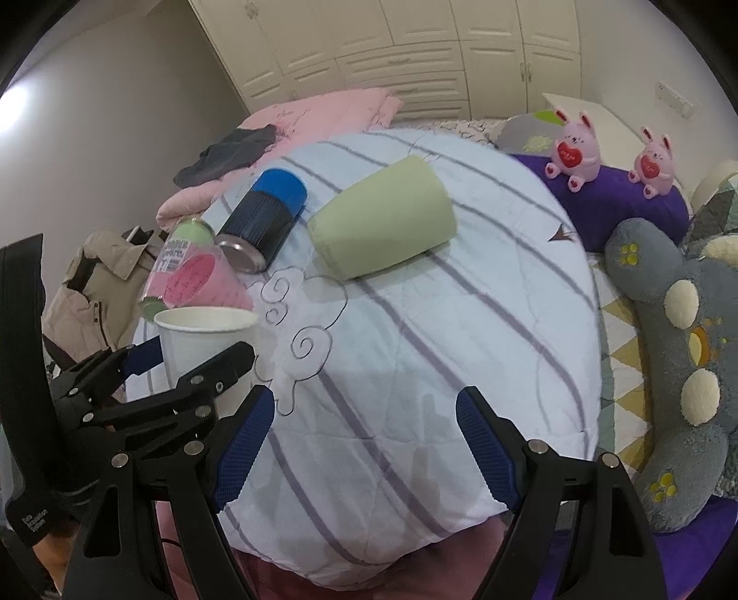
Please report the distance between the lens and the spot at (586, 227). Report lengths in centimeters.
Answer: Approx. 45.2 cm.
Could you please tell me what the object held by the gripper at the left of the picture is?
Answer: A white cup.
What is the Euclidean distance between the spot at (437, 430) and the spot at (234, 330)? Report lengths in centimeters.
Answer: Approx. 13.4 cm.
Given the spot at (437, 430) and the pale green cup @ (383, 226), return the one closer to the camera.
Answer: The spot at (437, 430).
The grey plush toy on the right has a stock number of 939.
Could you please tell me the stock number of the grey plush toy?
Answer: 939
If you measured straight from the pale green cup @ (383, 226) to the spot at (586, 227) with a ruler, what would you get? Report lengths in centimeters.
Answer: Approx. 54.7 cm.
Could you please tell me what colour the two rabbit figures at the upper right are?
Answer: The two rabbit figures are pink.
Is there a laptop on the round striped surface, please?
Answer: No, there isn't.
